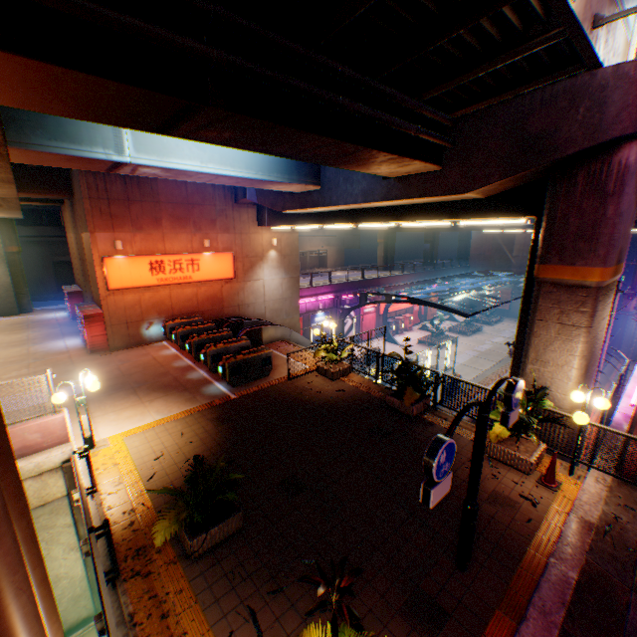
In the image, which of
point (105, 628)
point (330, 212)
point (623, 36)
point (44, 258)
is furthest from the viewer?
point (44, 258)

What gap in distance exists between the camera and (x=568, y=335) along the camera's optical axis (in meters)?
8.43

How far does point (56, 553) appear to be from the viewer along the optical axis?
9141 millimetres

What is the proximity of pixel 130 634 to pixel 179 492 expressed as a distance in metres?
1.90

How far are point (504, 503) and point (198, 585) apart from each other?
6.32m

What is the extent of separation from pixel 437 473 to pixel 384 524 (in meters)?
3.40

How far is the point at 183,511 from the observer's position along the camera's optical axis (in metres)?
5.48

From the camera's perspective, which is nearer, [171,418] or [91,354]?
[171,418]

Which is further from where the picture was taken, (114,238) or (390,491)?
(114,238)

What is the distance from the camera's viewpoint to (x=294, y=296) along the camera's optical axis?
23359mm

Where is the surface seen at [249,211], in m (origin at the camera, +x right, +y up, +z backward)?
(-4.30, 6.65, -19.78)

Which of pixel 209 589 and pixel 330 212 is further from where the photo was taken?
pixel 330 212

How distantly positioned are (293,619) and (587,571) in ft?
16.8

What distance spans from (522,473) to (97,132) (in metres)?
13.9

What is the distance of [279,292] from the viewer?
22422mm

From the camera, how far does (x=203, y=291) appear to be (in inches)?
741

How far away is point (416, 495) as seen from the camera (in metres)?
7.21

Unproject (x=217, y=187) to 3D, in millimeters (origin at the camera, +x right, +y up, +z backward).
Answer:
(-5779, 7487, -18219)

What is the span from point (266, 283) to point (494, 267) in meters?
40.4

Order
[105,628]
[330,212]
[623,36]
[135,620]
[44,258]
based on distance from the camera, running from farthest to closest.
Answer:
[44,258] > [330,212] > [623,36] > [105,628] > [135,620]

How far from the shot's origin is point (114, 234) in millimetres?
15422

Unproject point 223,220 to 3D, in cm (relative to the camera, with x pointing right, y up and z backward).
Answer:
(-561, 579, -1881)

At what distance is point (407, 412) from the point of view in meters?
10.3
